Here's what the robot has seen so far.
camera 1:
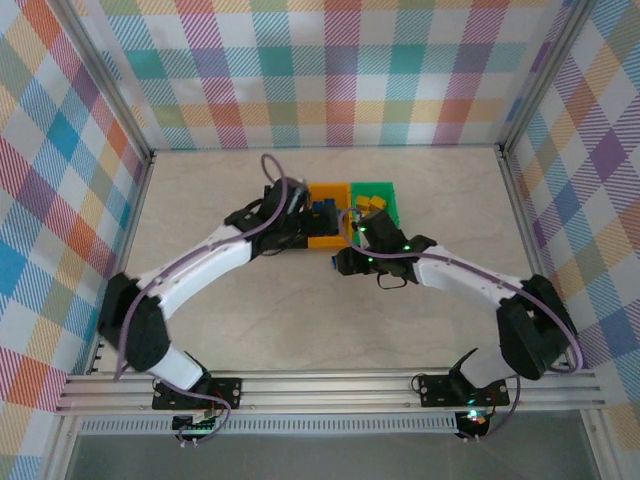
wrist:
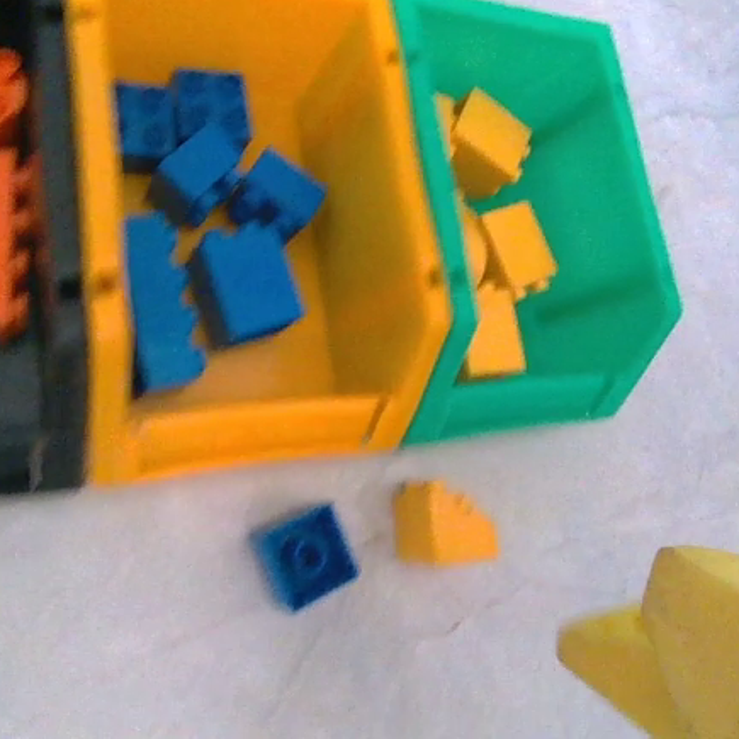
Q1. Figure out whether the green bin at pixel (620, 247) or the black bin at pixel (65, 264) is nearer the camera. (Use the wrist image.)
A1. the black bin

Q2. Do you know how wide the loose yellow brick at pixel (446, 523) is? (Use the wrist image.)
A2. 4.2 cm

